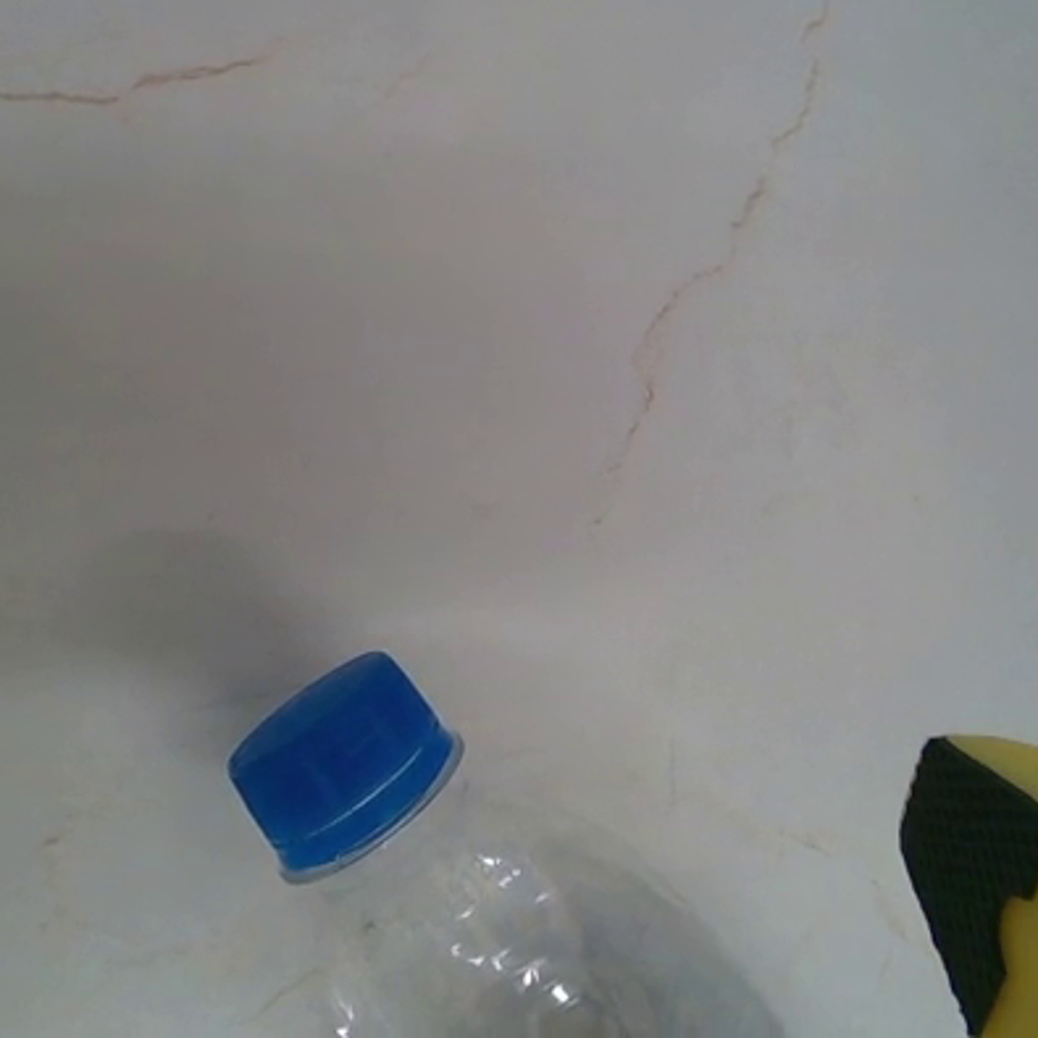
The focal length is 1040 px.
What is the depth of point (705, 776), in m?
0.20
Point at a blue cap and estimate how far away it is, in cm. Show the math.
Pixel: (342, 763)
Edge pixels: (261, 829), (427, 700)
Size in pixels = √((427 − 261)² + (829 − 700)²) = 210 px
Actual size ≈ 2.9 cm
Distance = focal length × actual size ÷ size in pixels = 1040 × 2.9 ÷ 210 = 14.4 cm
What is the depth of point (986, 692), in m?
0.23
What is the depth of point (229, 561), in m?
0.18
